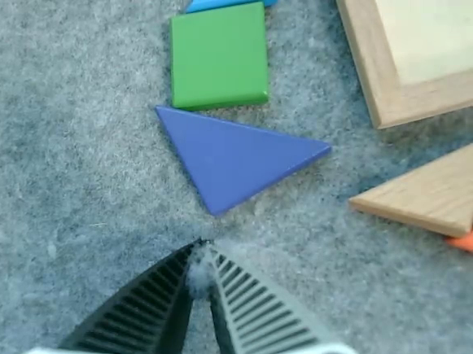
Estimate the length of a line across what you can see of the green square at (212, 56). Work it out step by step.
Actual span ≈ 3.4 cm
Opposite edges: (172, 59), (266, 53)
Span in the image = √((266 − 172)² + (59 − 53)²) = 94 px
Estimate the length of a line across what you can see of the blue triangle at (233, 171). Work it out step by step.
Actual span ≈ 3.0 cm
Opposite edges: (225, 210), (244, 125)
Span in the image = √((244 − 225)² + (210 − 125)²) = 87 px
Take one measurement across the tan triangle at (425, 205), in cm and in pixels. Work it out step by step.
Actual span ≈ 2.0 cm
Opposite edges: (410, 172), (438, 232)
Span in the image = √((438 − 410)² + (232 − 172)²) = 66 px
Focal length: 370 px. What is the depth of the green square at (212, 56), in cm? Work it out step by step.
Distance from the camera = focal length × actual span / span in the image = 370 × 3.4 / 94 = 13.4 cm
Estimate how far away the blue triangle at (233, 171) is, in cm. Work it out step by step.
Distance from the camera = focal length × actual span / span in the image = 370 × 3.0 / 87 = 12.8 cm
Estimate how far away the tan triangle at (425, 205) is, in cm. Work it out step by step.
Distance from the camera = focal length × actual span / span in the image = 370 × 2.0 / 66 = 11.2 cm
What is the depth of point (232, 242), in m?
0.133
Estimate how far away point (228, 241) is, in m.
0.133
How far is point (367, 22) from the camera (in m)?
0.122
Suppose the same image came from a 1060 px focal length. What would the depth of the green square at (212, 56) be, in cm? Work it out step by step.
Distance from the camera = focal length × actual span / span in the image = 1060 × 3.4 / 94 = 38.3 cm
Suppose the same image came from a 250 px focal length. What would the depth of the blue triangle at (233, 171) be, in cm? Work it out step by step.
Distance from the camera = focal length × actual span / span in the image = 250 × 3.0 / 87 = 8.6 cm
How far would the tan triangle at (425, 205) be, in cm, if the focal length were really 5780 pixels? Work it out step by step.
Distance from the camera = focal length × actual span / span in the image = 5780 × 2.0 / 66 = 175.2 cm
